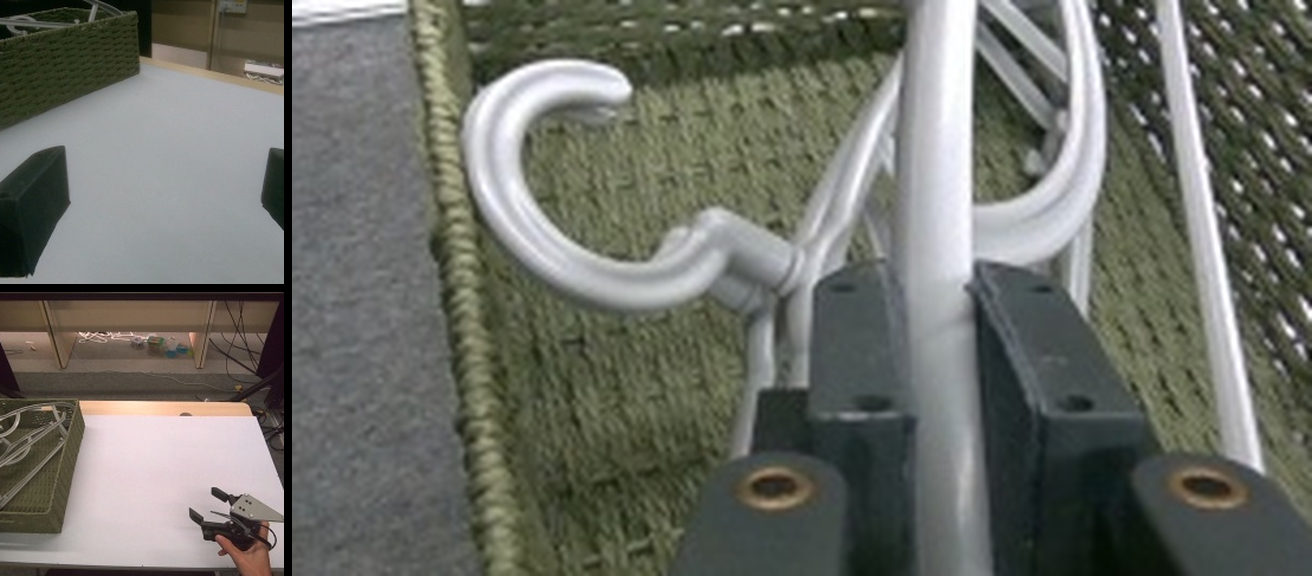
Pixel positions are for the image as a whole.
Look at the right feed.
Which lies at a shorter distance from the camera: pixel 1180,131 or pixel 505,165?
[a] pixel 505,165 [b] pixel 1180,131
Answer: [a] pixel 505,165
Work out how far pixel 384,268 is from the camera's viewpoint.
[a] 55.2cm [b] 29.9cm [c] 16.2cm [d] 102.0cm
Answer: [d] 102.0cm
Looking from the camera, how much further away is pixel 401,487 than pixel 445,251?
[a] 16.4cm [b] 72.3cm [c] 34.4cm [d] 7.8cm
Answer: [b] 72.3cm
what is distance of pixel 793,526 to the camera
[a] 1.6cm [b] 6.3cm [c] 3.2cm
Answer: [b] 6.3cm
